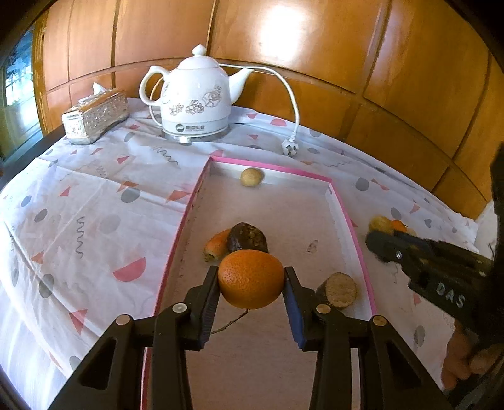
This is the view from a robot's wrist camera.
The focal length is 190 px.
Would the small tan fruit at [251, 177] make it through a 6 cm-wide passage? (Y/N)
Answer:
Y
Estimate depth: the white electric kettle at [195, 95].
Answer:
The white electric kettle at [195, 95] sits about 27.8 cm away.
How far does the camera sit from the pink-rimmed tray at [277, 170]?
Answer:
I'd estimate 27.3 cm.
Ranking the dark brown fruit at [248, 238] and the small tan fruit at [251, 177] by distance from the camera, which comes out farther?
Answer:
My answer is the small tan fruit.
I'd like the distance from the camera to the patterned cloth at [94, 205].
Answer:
About 20.6 cm.
